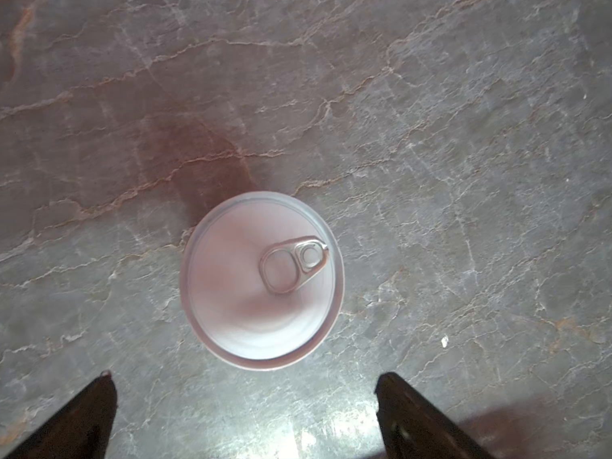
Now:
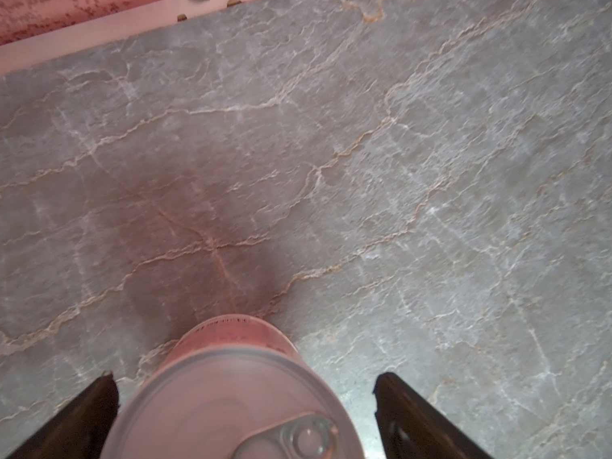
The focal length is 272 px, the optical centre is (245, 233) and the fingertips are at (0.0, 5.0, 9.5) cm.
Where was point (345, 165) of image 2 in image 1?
[349, 102]
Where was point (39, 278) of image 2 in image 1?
[105, 165]
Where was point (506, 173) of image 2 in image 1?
[470, 122]
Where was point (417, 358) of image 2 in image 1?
[383, 251]
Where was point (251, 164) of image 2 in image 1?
[276, 92]
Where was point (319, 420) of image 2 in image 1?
[318, 244]
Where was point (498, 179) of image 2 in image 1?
[463, 127]
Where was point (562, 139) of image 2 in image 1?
[516, 101]
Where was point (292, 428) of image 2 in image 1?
[301, 246]
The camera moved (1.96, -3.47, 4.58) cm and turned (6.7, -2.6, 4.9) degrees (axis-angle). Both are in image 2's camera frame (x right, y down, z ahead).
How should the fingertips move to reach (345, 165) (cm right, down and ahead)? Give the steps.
Match in image 1: (349, 102)
Lens distortion: small, but non-square pixels can throw off triangulation
Estimated depth ~ 15.2 cm
Right of the camera ~ 5.6 cm
Down from the camera ~ -3.6 cm
Offset = (right, down, depth) - fingertips = (5.6, -3.6, 15.2) - (0.0, 5.0, 9.5) = (5.6, -8.6, 5.7) cm
Between the fingers? no
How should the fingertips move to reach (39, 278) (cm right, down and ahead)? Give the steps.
Match in image 1: (105, 165)
Lens distortion: small
Corrected for the turn = (105, 165) rotated by (-6.7, 2.6, -4.9) degrees = (119, 210)
Parallax in x = 119 - 39 = 80 px
Pixels from centre = 119 - 245 = -126 px
Depth = (focal length * move right - pixels from centre * move ahead) / parallax = (272 * 1.96 - (-126) * 4.58) / 80 = (533.12 - (-577.08)) / 80 = 1110.2 / 80 = 13.9 cm
Right of the camera = (x - centre x) * depth / focal length = (39 - 245) * 13.9 / 272 = -10.5 cm
Down from the camera = (y - centre y) * depth / focal length = (278 - 233) * 13.9 / 272 = 2.3 cm
Offset = (right, down, depth) - fingertips = (-10.5, 2.3, 13.9) - (0.0, 5.0, 9.5) = (-10.5, -2.7, 4.4) cm
Between the fingers? no
